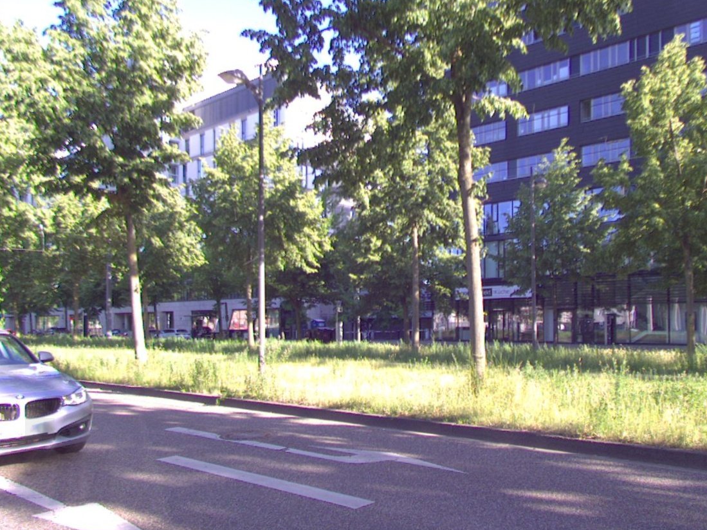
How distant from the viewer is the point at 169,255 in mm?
41409

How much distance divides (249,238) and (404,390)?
20.8 meters

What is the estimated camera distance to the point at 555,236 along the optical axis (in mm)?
30436

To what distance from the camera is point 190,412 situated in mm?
10903

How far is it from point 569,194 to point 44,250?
35.4 m

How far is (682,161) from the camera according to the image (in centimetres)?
1786

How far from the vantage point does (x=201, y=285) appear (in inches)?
2051

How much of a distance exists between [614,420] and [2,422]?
6.67 meters

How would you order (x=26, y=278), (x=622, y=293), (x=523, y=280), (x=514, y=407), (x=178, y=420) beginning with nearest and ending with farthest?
1. (x=514, y=407)
2. (x=178, y=420)
3. (x=523, y=280)
4. (x=622, y=293)
5. (x=26, y=278)

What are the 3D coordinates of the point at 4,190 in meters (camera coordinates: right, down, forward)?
(-12.29, -2.51, 23.47)

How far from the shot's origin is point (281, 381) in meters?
12.5

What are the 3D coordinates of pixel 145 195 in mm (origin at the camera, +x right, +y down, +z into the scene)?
(-5058, -1641, 16067)

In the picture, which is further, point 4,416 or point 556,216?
point 556,216

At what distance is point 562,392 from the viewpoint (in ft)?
34.2

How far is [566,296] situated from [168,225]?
29310 millimetres

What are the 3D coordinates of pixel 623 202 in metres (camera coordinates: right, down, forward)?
(7.93, -1.78, 18.68)

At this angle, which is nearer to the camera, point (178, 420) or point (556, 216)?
point (178, 420)

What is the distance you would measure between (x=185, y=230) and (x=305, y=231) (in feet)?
32.8

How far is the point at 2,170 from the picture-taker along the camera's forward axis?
22.1m

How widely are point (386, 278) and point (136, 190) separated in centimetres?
2575

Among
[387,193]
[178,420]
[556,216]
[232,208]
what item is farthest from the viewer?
[556,216]

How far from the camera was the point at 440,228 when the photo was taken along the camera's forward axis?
80.2ft

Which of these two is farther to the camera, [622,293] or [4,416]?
[622,293]
